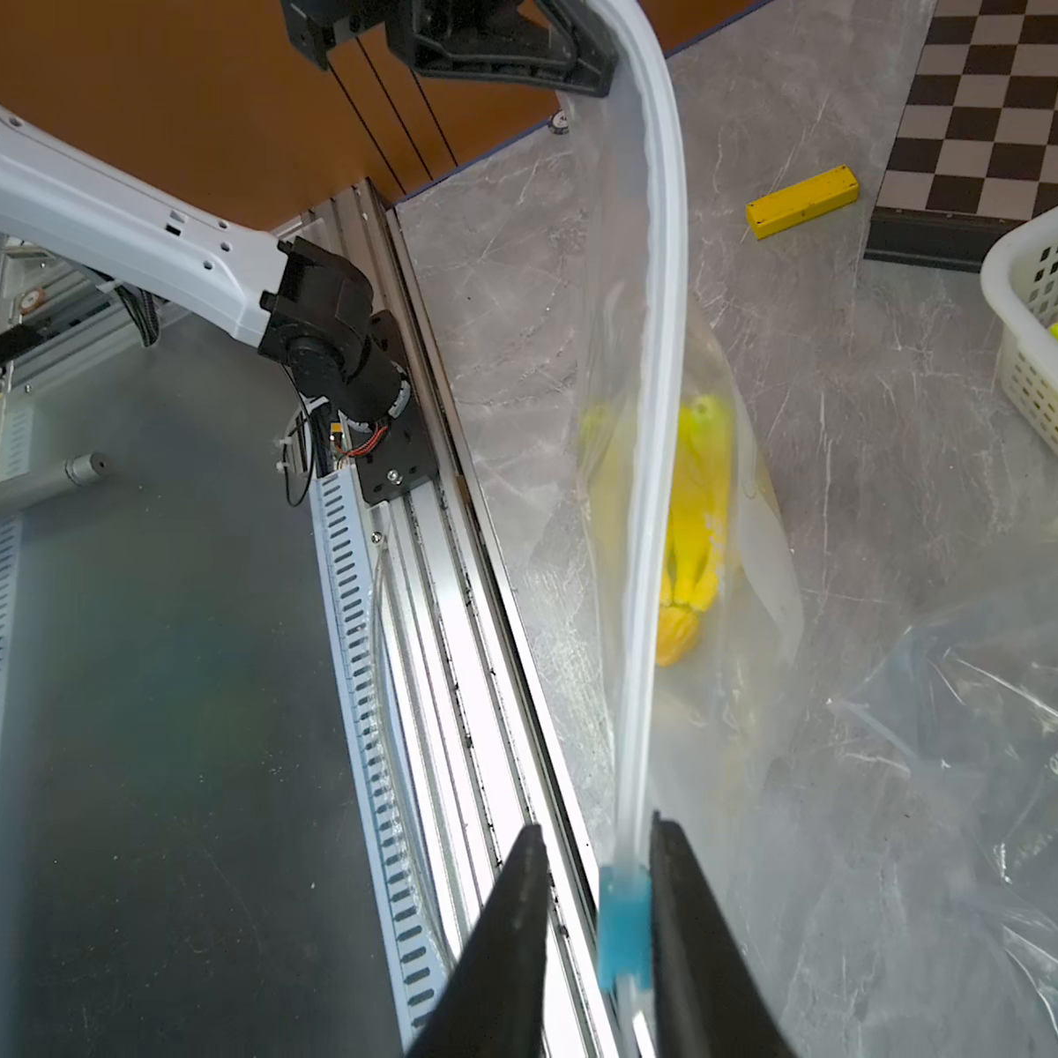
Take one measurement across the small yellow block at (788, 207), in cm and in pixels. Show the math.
Actual span ≈ 9.7 cm
Opposite edges: (749, 223), (856, 180)
Apparent span = sqrt((856 - 749)^2 + (223 - 180)^2) = 115 px
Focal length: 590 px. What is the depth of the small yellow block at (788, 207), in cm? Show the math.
Depth = focal length * actual span / apparent span = 590 * 9.7 / 115 = 49.8 cm
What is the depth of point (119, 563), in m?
0.577
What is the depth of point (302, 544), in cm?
53.2
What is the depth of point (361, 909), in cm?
40.3
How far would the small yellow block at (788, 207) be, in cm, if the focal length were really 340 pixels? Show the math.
Depth = focal length * actual span / apparent span = 340 * 9.7 / 115 = 28.7 cm
